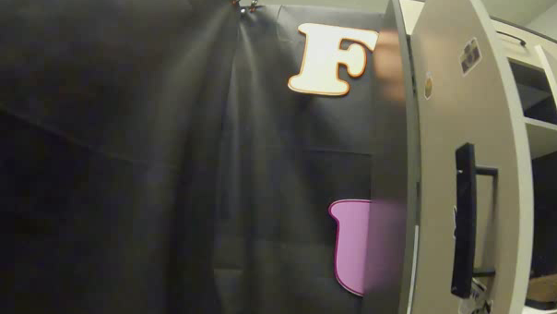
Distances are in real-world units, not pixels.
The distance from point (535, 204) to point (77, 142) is 104.0 cm.
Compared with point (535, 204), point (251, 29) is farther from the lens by 33.5 cm.
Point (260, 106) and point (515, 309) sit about 80.5 cm from each other.
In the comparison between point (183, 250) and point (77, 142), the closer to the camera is point (77, 142).
